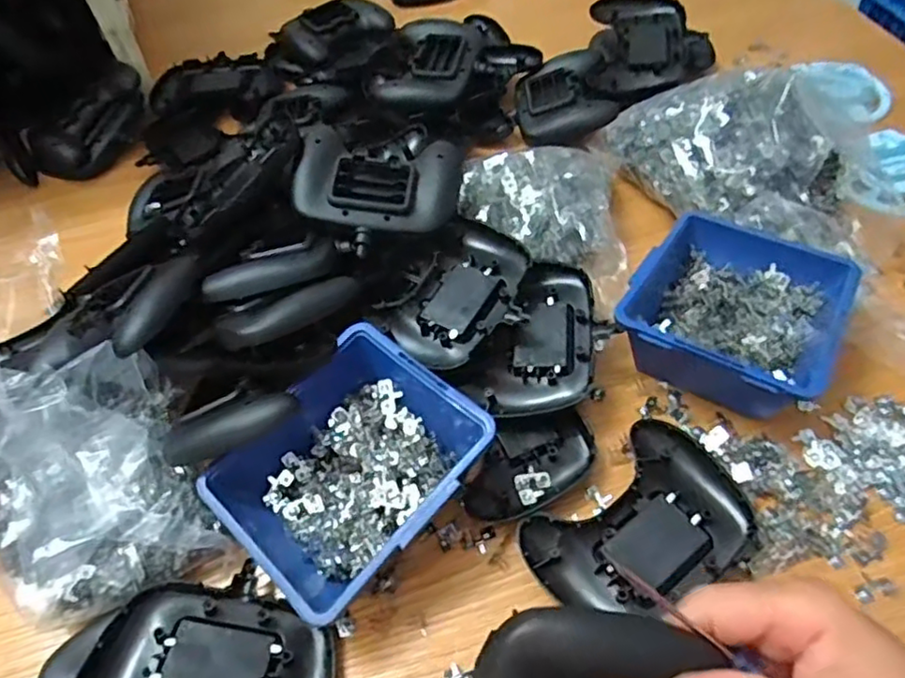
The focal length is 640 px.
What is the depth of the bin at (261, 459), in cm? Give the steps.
Edge pixels: (254, 562), (439, 377)
Actual span: about 15.6 cm
Span in the image = sqrt((439 - 254)^2 + (562 - 377)^2) = 262 px
Depth = focal length * actual span / span in the image = 640 * 15.6 / 262 = 38.1 cm
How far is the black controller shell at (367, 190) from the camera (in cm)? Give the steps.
Edge pixels: (292, 189), (460, 189)
Actual span: about 12.5 cm
Span in the image = 460 - 292 = 168 px
Depth = focal length * actual span / span in the image = 640 * 12.5 / 168 = 47.6 cm
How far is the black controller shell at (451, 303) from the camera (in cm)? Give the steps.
Edge pixels: (518, 241), (410, 355)
Actual span: about 10.9 cm
Span in the image = sqrt((518 - 410)^2 + (355 - 241)^2) = 157 px
Depth = focal length * actual span / span in the image = 640 * 10.9 / 157 = 44.4 cm
